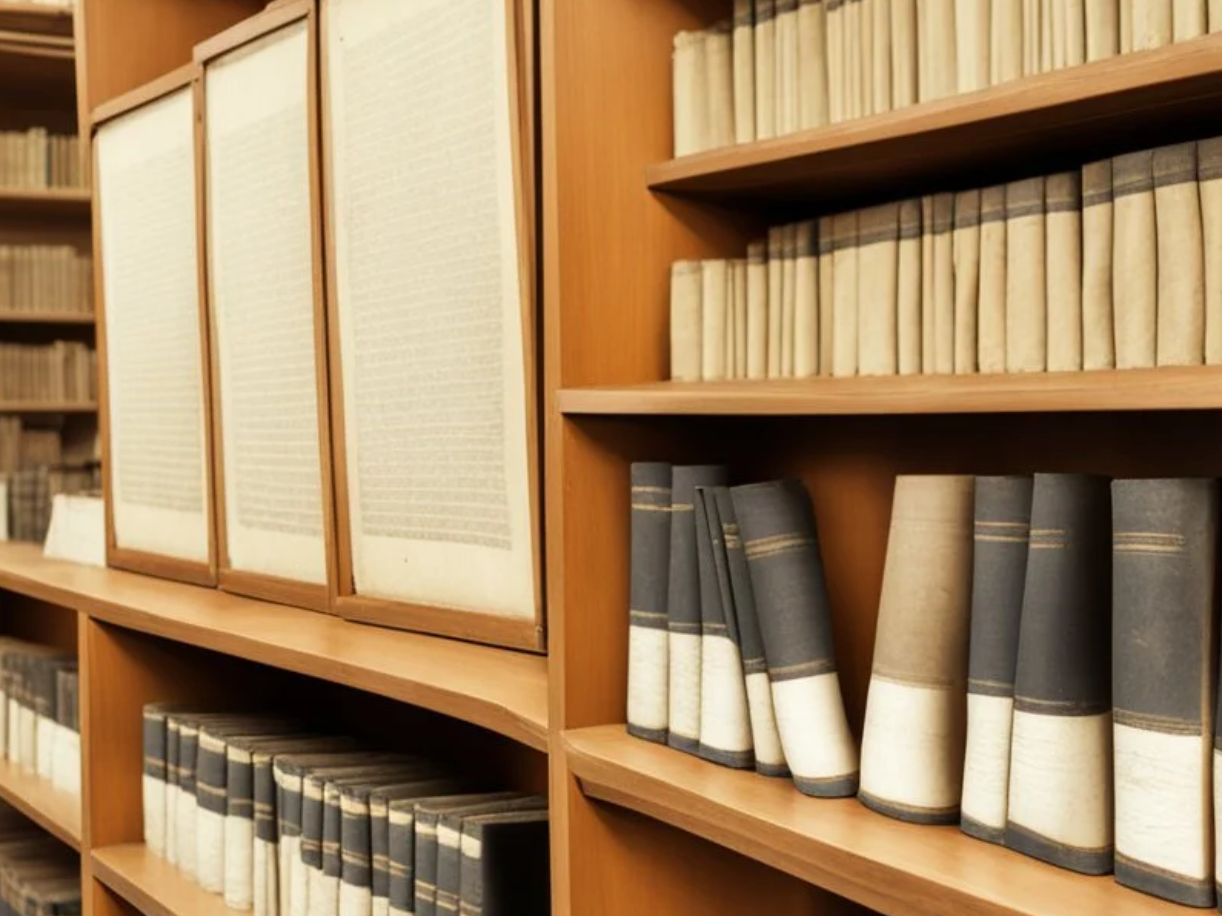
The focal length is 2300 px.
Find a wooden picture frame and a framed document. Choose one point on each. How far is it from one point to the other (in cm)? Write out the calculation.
Wooden picture frame: pixel (320, 345), depth ≈ 237.2 cm
Framed document: pixel (268, 309), depth ≈ 252.2 cm
Offset in the image plane ≈ 8.1 cm
Depth offset = 252.2 - 237.2 = 15.0 cm
Distance = √(offset in the image plane² + depth offset²) = √(8.1² + 15.0²) = 17.0 cm
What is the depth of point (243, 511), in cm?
260.1
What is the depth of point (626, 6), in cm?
192.6
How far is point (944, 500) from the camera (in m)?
1.699
